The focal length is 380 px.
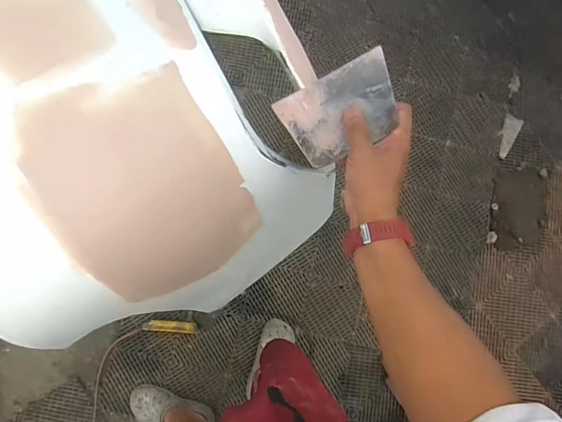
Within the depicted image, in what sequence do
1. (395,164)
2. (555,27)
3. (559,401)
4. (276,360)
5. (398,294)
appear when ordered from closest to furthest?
1. (398,294)
2. (395,164)
3. (276,360)
4. (559,401)
5. (555,27)

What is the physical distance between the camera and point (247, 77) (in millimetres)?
1457

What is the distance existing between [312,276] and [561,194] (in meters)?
1.029

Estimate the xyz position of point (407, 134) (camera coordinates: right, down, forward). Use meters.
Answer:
(0.146, -0.088, 0.440)

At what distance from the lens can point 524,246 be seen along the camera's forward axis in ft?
4.768

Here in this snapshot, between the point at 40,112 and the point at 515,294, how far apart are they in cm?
160.2

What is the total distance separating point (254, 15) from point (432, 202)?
1.165 meters

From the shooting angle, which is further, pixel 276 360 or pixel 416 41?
pixel 416 41

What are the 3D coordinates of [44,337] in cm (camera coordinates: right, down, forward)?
(-32.4, 17.4, 52.6)

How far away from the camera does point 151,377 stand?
133.3 cm

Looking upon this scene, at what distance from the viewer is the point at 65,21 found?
387 mm

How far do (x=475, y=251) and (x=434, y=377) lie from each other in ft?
4.055

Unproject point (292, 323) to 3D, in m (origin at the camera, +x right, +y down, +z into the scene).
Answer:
(0.041, 0.404, 1.368)

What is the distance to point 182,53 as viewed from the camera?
1.394 ft

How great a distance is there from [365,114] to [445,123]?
3.845 feet

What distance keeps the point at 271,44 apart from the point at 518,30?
164.3 centimetres

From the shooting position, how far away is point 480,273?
1.430 meters

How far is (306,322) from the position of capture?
137.2 centimetres

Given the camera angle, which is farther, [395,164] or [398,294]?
[395,164]

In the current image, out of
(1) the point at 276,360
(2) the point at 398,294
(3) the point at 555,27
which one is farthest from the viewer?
(3) the point at 555,27

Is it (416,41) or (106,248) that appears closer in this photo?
(106,248)

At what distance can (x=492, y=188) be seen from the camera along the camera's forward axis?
1.456m

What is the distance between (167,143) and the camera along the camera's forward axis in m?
0.440
